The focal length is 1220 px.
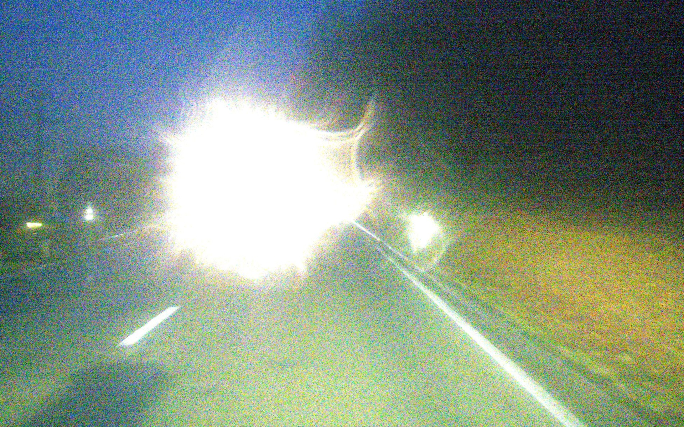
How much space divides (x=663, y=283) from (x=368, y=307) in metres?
4.32

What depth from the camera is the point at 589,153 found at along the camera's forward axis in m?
29.4

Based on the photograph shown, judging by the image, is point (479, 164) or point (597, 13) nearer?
point (597, 13)

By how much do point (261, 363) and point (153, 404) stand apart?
2.16 m

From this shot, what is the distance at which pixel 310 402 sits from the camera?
8.85 metres

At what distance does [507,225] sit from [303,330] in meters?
14.4

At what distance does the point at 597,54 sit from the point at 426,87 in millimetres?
30437

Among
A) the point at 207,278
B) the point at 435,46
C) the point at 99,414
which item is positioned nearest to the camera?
the point at 99,414

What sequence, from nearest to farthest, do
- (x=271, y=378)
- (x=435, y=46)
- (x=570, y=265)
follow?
1. (x=271, y=378)
2. (x=570, y=265)
3. (x=435, y=46)

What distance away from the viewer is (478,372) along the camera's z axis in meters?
10.6

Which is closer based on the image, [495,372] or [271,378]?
[271,378]

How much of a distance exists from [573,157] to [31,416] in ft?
79.8

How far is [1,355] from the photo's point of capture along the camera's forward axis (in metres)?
11.0

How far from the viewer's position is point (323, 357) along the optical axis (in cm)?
1124

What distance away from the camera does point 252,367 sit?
1057 centimetres

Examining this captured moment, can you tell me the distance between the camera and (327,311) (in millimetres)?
15849

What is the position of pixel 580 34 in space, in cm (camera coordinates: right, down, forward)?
(565, -407, 2859)

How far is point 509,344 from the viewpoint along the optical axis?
39.9ft

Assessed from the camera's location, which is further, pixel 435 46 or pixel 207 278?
pixel 435 46

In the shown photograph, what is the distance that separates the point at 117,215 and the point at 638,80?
14.6 m

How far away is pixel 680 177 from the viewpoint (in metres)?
19.0

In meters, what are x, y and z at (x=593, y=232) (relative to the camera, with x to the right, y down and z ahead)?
(3.98, 0.37, 19.17)

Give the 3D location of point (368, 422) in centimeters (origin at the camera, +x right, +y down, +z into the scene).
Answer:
(20, 144, 830)
